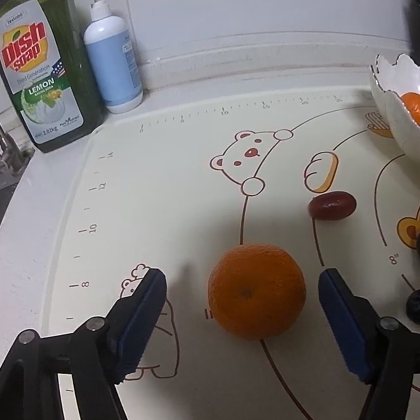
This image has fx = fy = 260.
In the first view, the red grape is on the right.
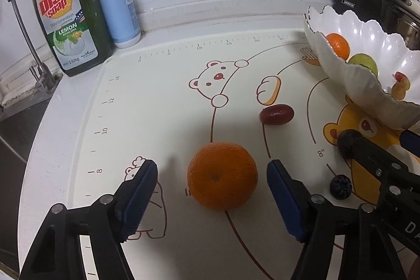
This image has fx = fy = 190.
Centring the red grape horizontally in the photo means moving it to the left.
